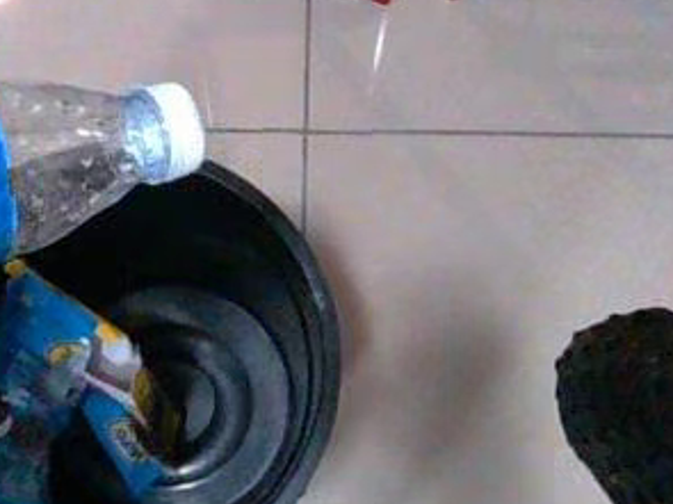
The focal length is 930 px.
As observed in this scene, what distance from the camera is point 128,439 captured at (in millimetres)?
548

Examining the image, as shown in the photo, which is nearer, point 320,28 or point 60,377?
point 60,377

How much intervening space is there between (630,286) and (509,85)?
182mm

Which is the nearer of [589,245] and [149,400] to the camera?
[149,400]

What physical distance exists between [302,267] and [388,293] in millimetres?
242

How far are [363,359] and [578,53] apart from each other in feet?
0.983

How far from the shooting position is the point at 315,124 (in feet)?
2.450

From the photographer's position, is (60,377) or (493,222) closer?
(60,377)

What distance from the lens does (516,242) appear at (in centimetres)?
72.6

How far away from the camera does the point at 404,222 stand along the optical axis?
72.8 cm

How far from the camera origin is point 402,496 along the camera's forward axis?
0.682 m

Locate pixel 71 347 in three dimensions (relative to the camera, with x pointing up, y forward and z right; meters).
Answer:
(-0.056, 0.520, -0.153)

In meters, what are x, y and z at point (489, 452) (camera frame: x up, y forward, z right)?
(-0.147, 0.689, 0.110)

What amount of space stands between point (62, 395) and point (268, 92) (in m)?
0.325

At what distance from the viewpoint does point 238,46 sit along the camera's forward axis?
2.495 feet

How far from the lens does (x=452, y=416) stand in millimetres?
695

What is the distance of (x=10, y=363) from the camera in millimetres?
519

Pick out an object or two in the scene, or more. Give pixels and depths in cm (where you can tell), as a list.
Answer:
- blue wrapper (62, 377): 52.8 cm
- bin (286, 290)
